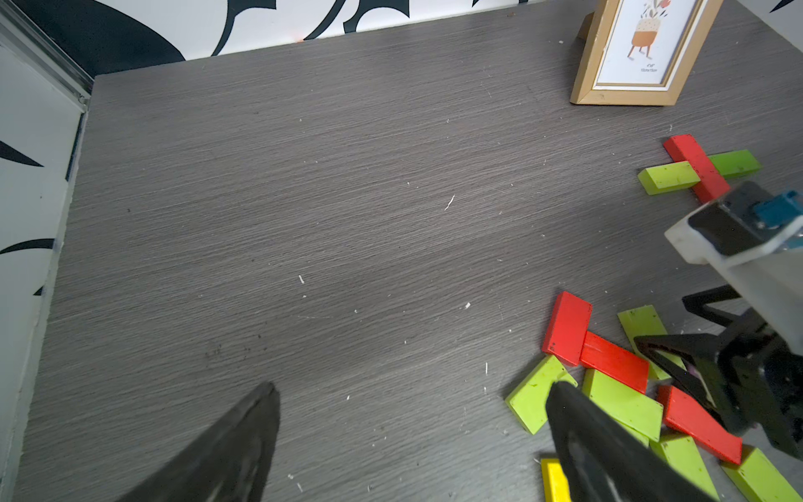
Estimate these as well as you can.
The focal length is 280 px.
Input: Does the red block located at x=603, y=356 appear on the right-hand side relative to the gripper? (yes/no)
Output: yes
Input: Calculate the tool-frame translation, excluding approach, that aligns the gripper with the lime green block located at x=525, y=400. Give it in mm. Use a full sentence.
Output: The alignment correction needed for the lime green block located at x=525, y=400 in the gripper's own frame is 100 millimetres right and 137 millimetres down.
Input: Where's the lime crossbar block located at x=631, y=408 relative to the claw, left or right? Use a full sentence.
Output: For alignment with the lime crossbar block located at x=631, y=408, the direction of travel is right.
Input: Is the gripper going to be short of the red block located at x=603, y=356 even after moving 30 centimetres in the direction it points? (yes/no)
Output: no
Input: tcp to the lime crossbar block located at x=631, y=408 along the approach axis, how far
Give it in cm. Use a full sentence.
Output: The along-axis distance from the fingertips to the lime crossbar block located at x=631, y=408 works out to 9.2 centimetres.
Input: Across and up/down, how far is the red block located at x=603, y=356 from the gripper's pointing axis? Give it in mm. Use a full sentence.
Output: To center the red block located at x=603, y=356 on the tool axis, the gripper moves 180 millimetres right and 119 millimetres down.
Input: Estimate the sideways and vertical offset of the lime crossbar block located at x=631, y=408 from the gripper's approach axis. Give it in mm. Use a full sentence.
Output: The sideways and vertical offset from the gripper's axis to the lime crossbar block located at x=631, y=408 is 191 millimetres right and 142 millimetres down.
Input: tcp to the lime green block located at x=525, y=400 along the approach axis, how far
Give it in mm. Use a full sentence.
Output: Projected onto the approach axis, the distance from the fingertips to the lime green block located at x=525, y=400 comes to 96 millimetres.
